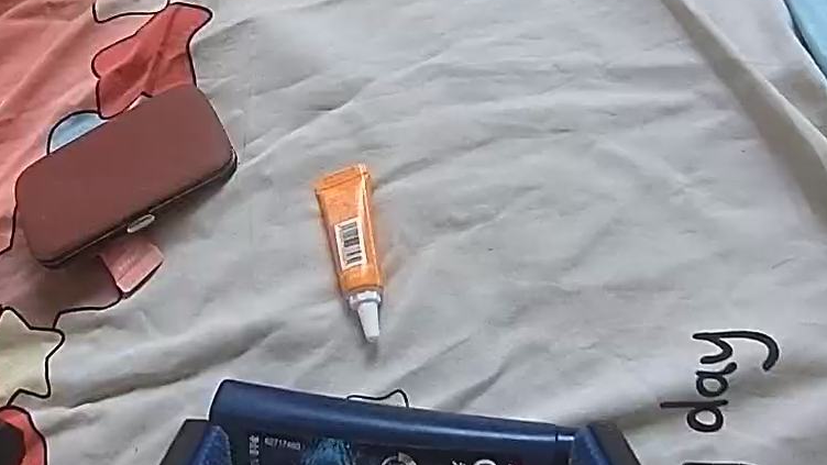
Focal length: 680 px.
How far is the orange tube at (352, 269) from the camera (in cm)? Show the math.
Real span ~ 7.2 cm
Opposite edges: (340, 169), (360, 335)
Span in pixels = sqrt((360 - 340)**2 + (335 - 169)**2) = 167 px
Distance = focal length * real span / span in pixels = 680 * 7.2 / 167 = 29.3 cm
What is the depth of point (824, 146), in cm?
23.9
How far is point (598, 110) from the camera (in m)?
0.278
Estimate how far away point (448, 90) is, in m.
0.294
